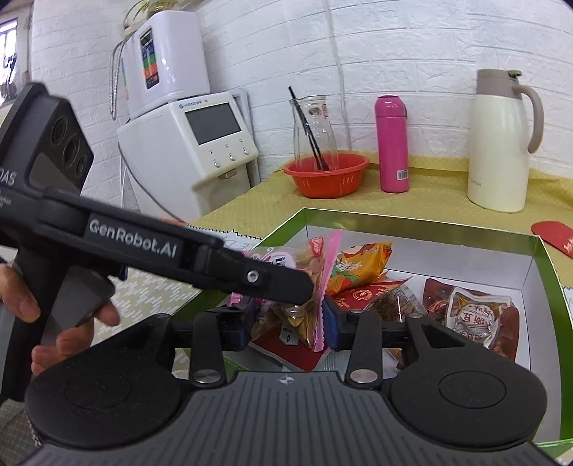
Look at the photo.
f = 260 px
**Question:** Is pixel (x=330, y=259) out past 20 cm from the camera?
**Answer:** No

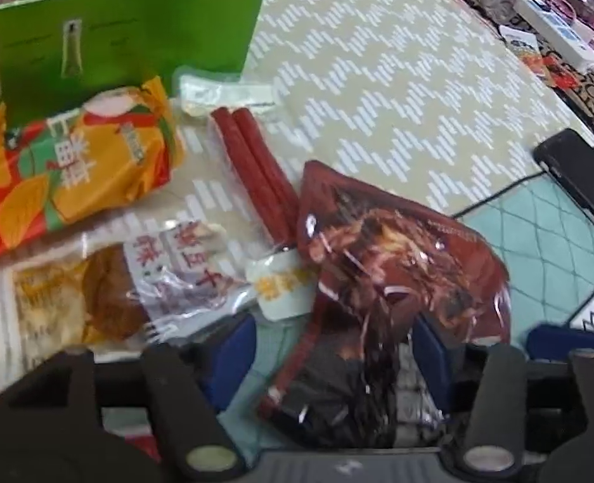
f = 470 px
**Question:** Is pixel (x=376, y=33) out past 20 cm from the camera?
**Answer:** Yes

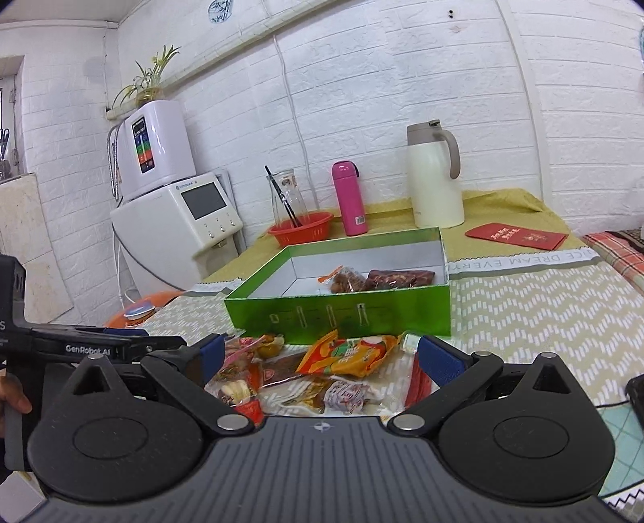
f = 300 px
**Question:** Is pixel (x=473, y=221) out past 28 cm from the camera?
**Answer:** Yes

